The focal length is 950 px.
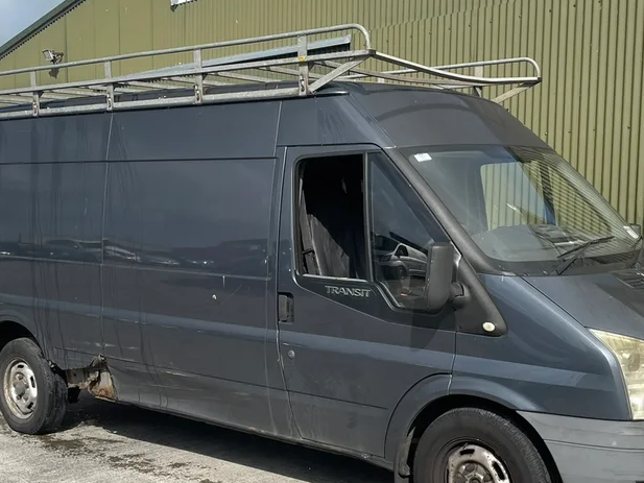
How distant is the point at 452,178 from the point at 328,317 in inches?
40.1

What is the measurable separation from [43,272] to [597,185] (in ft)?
16.3

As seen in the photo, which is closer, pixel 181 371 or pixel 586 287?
pixel 586 287

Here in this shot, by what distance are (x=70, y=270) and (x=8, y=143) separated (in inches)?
50.7

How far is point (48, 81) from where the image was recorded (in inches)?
693

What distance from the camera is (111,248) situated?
6505mm

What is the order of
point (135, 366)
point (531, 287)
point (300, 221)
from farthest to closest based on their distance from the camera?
1. point (135, 366)
2. point (300, 221)
3. point (531, 287)

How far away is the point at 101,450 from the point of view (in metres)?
6.93

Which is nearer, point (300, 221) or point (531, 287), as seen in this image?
point (531, 287)

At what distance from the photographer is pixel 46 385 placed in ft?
23.3

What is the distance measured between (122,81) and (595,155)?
14.6 ft

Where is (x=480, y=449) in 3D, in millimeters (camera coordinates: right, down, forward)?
(788, 1031, 4657)

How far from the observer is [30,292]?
7.17m

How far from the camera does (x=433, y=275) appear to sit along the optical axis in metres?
4.64

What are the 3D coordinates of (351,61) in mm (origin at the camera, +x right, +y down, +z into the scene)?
(167, -1011, 5467)

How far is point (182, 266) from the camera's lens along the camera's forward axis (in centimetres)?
602

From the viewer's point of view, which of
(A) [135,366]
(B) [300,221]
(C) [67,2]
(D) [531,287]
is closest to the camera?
(D) [531,287]

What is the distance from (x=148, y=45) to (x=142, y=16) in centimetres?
47

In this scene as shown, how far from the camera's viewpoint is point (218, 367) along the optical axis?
588cm

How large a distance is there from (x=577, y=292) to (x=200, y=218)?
243 centimetres

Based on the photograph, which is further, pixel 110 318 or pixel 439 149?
pixel 110 318

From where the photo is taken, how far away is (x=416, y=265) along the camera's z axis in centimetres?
492

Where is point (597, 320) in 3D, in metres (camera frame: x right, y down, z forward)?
(1.30, 0.37, 4.44)
